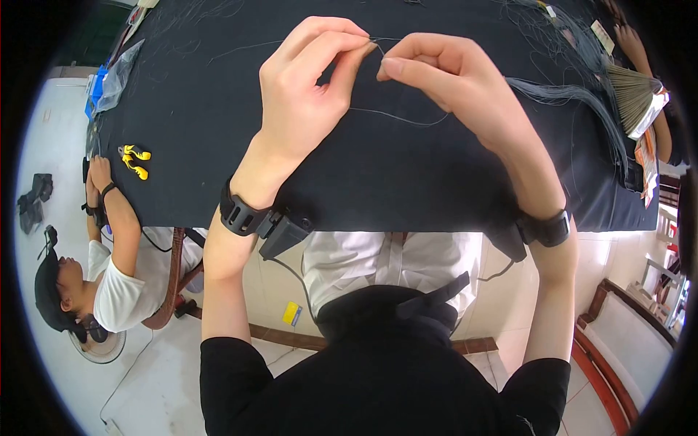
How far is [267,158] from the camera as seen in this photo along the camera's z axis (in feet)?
0.514

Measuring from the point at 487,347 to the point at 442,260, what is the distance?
86.0 cm

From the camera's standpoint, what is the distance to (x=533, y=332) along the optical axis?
0.180 metres

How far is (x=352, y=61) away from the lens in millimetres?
118

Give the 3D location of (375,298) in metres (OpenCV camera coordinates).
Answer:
(0.037, 0.134, 0.392)

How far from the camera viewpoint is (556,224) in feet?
0.465

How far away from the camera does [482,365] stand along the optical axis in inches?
30.15

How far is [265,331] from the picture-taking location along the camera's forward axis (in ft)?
3.848

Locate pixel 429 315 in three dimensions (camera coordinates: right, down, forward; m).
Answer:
(0.137, 0.167, 0.372)

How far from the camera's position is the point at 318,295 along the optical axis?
0.434 m

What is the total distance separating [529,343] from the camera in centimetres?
17.5

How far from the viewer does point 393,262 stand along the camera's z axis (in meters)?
0.431

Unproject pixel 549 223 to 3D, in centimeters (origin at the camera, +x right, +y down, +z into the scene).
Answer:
(17.8, -0.1, 14.7)

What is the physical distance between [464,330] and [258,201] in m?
1.156

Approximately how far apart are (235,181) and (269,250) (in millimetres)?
82
